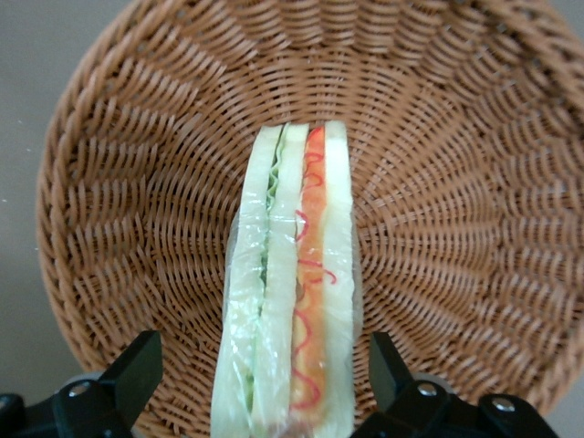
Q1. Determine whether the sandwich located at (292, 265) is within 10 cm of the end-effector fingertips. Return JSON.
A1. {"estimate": true}

